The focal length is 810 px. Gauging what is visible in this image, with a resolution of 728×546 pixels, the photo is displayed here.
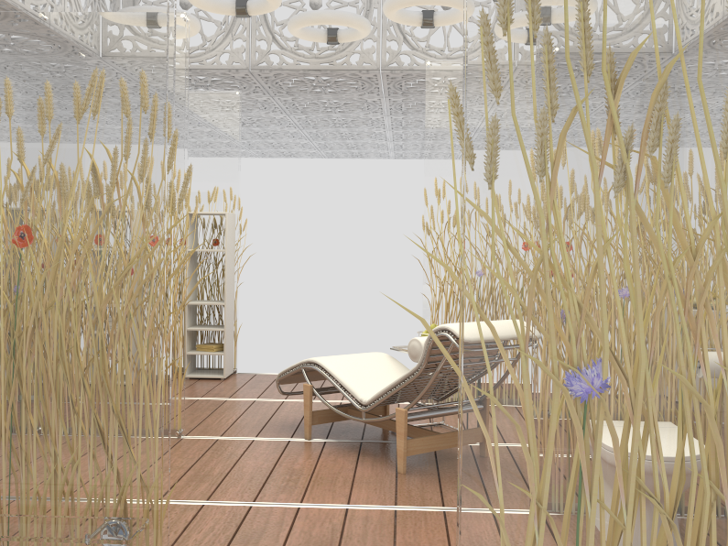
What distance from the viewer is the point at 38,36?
96.3 inches

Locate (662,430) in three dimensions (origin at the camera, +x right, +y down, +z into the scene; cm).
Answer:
(42, 22, 116)

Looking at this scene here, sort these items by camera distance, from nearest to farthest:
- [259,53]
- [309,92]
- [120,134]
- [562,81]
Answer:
[562,81]
[120,134]
[259,53]
[309,92]

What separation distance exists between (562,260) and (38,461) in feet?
6.34

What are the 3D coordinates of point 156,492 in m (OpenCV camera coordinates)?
(-0.63, 0.66, 2.47)

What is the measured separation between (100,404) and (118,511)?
33cm

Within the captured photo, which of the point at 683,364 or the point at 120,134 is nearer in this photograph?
the point at 683,364

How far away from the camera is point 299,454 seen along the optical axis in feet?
15.3

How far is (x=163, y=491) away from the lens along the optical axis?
2544mm

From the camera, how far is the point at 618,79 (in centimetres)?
114

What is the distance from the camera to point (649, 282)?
3.77ft

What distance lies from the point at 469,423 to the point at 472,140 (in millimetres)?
405

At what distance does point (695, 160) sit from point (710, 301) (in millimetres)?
201

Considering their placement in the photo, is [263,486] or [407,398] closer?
[263,486]

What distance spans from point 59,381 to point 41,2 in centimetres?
115

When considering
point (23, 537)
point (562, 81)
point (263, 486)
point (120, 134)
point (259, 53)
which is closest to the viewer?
point (562, 81)

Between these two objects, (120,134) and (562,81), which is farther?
(120,134)

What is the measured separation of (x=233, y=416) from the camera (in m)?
5.68

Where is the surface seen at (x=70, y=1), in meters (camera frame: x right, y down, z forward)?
(-0.89, -0.82, 2.44)

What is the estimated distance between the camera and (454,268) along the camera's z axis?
6.15m

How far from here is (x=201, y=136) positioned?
7.46 m

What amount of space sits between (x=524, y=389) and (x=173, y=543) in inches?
99.2

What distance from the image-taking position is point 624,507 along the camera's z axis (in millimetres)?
1163
